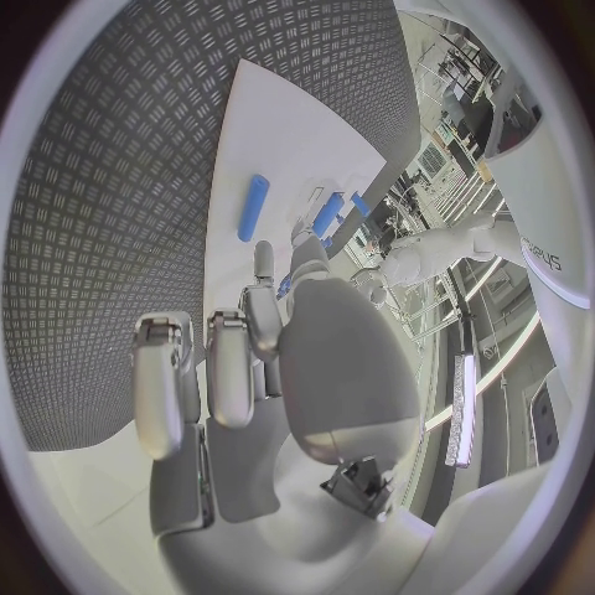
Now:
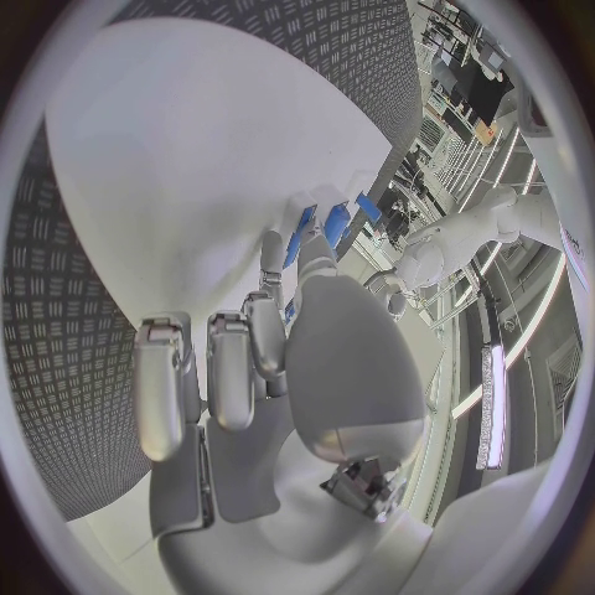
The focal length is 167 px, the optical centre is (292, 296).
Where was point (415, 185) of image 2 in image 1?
[407, 201]
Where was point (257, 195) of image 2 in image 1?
[290, 167]
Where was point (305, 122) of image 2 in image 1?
[323, 133]
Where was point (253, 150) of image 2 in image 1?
[295, 142]
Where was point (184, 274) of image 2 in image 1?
[241, 198]
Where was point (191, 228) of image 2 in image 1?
[256, 171]
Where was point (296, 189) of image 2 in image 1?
[311, 172]
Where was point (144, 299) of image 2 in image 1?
[215, 202]
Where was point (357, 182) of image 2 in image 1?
[353, 183]
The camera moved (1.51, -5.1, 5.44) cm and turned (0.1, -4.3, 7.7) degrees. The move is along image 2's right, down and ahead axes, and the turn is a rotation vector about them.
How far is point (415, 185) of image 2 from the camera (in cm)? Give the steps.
Same point in image 1: (407, 201)
Lens distortion: too large to triangulate
Depth by eye ≈ 55.9 cm
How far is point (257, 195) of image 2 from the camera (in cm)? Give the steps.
Same point in image 1: (290, 167)
Lens distortion: too large to triangulate
Depth by eye ≈ 8.4 cm
